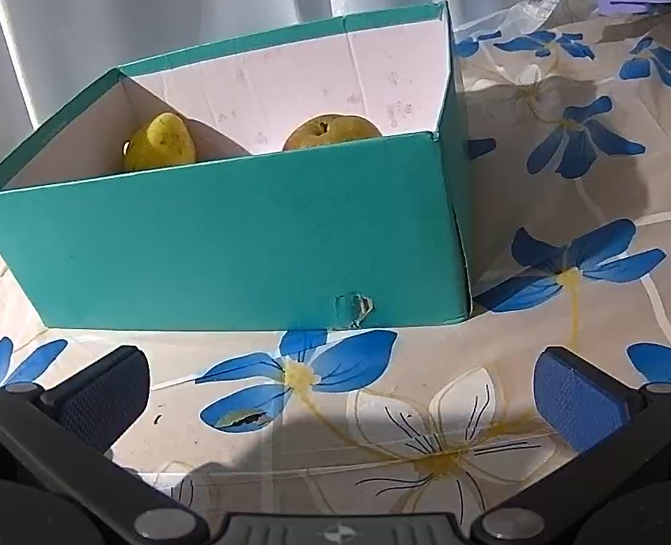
[INFO] distance from camera to the spot at pixel [479, 82]: 515 mm
[INFO] camera range to the spot at pixel [201, 111]: 477 mm
[INFO] measured depth of the spot at pixel [458, 5]: 606 mm
[INFO] camera-to-spot at pixel [152, 209] distance: 283 mm
[INFO] depth reading for the spot at pixel [497, 118]: 454 mm
[INFO] greater camera distance (the spot at pixel [575, 340], the spot at pixel [525, 53]): the spot at pixel [525, 53]
[INFO] estimated 3D distance, the spot at pixel [479, 82] to the spot at pixel [497, 118]: 79 mm
